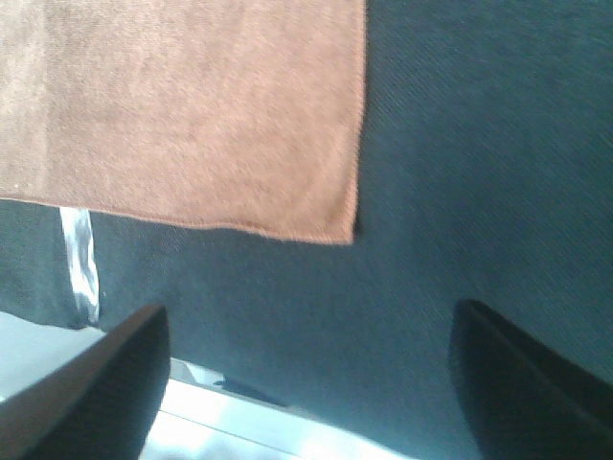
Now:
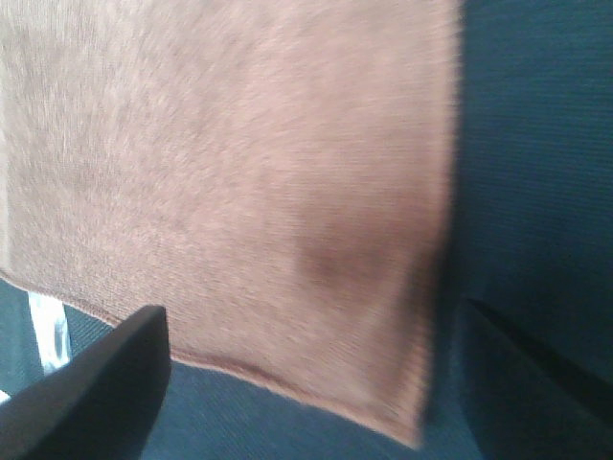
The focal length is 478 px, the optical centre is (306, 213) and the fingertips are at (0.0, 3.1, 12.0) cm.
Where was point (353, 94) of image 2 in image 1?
[310, 31]
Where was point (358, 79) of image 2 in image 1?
[313, 21]
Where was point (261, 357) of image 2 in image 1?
[252, 216]
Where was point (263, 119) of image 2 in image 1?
[252, 54]
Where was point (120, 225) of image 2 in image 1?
[143, 145]
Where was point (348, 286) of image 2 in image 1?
[308, 156]
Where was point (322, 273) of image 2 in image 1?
[292, 151]
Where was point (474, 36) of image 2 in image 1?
out of view
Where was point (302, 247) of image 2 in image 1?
[278, 136]
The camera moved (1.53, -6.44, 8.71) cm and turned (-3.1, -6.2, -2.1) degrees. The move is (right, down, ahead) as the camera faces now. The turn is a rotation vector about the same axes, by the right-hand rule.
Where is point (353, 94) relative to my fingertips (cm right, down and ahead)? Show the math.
Same point in image 1: (310, 31)
Lens distortion: small
Corrected for the turn = (310, 31) rotated by (3.1, 6.2, 2.1) degrees = (370, 0)
Parallax in y = 0 - 94 = -94 px
Pixels from centre = 0 - 213 = -213 px
Depth = (focal length · move down - pixels from centre · move ahead) / parallax = (478 · (-6.44) - (-213) · 8.71) / (-94) = (-3078.32 - (-1855.23)) / (-94) = -1223.09 / (-94) = 13.0 cm
Right of the camera = (x - centre x) · depth / focal length = (353 - 306) · 13.0 / 478 = 1.3 cm
Down from the camera = (y - centre y) · depth / focal length = (94 - 213) · 13.0 / 478 = -3.2 cm
From the fingertips = (right, down, depth) - fingertips = (1.3, -3.2, 13.0) - (0.0, 3.1, 12.0) = (1.3, -6.3, 1.0) cm
Between the fingers? no
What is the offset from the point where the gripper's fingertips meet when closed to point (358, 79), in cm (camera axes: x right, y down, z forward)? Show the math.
Same point in image 1: (313, 21)
Lens distortion: small
Corrected for the turn = (313, 21) rotated by (3.1, 6.2, 2.1) degrees = (374, -10)
Parallax in y = -10 - 79 = -89 px
Pixels from centre = -10 - 213 = -223 px
Depth = (focal length · move down - pixels from centre · move ahead) / parallax = (478 · (-6.44) - (-223) · 8.71) / (-89) = (-3078.32 - (-1942.33)) / (-89) = -1135.99 / (-89) = 12.8 cm
Right of the camera = (x - centre x) · depth / focal length = (358 - 306) · 12.8 / 478 = 1.4 cm
Down from the camera = (y - centre y) · depth / focal length = (79 - 213) · 12.8 / 478 = -3.6 cm
From the fingertips = (right, down, depth) - fingertips = (1.4, -3.6, 12.8) - (0.0, 3.1, 12.0) = (1.4, -6.7, 0.8) cm
Between the fingers? no
